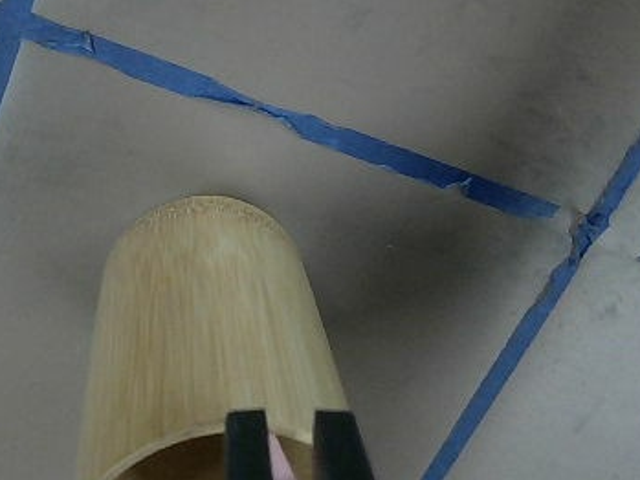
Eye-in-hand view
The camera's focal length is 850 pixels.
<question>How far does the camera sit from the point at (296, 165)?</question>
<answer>12.5 inches</answer>
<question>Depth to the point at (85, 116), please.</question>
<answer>11.6 inches</answer>
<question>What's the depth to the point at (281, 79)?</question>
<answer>11.8 inches</answer>
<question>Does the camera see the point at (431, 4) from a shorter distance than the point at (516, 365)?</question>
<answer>Yes</answer>
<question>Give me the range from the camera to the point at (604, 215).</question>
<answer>13.7 inches</answer>
